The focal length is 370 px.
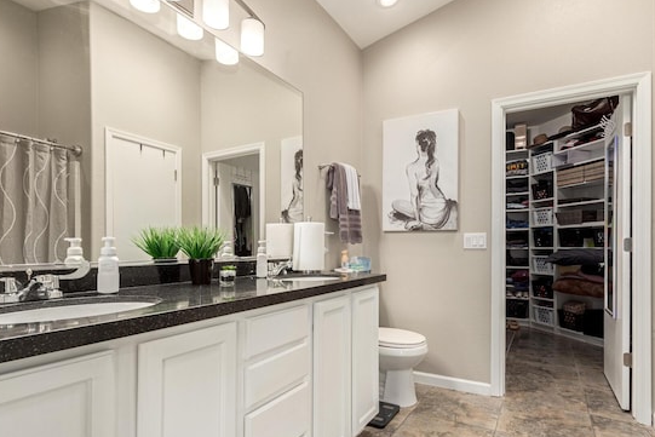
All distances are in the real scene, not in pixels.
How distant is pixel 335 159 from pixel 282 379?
1.76 m

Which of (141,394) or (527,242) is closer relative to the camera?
(141,394)

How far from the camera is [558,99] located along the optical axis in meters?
2.34

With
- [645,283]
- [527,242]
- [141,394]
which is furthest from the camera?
[527,242]

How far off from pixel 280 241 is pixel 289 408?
1016mm

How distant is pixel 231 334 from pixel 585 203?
4086mm

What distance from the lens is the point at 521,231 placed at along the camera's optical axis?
4.44 metres

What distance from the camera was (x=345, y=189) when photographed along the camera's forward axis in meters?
2.58

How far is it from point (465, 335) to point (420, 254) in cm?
66

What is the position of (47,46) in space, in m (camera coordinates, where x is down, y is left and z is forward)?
(-0.56, 0.91, 1.30)

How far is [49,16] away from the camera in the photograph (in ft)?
4.27

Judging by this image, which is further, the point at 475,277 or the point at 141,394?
the point at 475,277

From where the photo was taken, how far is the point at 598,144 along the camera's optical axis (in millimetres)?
3464

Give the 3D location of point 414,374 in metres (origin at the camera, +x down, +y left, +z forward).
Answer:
(1.19, -0.67, 2.75)

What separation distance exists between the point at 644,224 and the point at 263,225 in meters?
2.21

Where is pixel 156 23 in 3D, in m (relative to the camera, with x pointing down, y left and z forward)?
(-0.81, 0.71, 1.64)

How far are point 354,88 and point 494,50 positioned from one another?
1057 mm

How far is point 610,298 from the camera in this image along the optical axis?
2.40m

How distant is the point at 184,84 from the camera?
177 centimetres

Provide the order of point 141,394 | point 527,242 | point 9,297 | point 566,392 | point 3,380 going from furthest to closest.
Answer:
1. point 527,242
2. point 566,392
3. point 9,297
4. point 141,394
5. point 3,380

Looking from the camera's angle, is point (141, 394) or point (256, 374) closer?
point (141, 394)

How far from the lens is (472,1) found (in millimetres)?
2660

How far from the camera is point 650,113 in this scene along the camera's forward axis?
2069 millimetres
